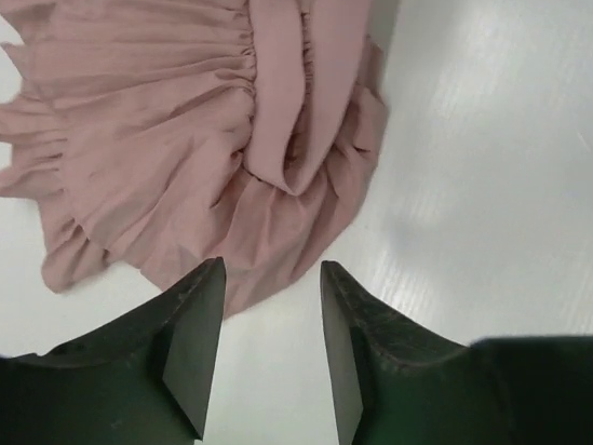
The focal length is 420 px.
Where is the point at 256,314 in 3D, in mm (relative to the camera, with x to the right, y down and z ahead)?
(-30, 68, 311)

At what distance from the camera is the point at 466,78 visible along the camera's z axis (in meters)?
0.243

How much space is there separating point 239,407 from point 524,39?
0.309m

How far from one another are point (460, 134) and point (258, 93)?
5.12 inches

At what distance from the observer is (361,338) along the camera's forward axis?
80 mm

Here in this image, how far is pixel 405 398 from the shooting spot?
2.00 inches

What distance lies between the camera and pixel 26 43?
0.392m

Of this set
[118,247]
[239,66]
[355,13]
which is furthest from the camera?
[118,247]

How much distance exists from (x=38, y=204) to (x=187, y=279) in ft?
1.194

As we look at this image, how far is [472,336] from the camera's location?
0.820 ft

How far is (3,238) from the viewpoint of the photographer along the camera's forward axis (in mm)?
441

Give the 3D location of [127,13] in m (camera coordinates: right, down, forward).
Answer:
(-0.132, -0.163, 0.324)

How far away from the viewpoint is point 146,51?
1.035 feet

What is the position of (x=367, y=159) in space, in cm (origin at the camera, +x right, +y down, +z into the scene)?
(4.5, -4.0, 26.6)

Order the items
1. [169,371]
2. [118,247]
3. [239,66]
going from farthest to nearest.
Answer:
[118,247]
[239,66]
[169,371]

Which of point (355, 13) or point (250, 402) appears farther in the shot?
point (250, 402)

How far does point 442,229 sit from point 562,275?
0.066m

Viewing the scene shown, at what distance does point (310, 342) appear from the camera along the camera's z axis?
0.965 feet

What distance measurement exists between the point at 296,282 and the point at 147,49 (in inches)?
8.16

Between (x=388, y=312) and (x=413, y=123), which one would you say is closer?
(x=388, y=312)

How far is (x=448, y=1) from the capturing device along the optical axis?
245 mm

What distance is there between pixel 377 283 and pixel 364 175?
6.9cm
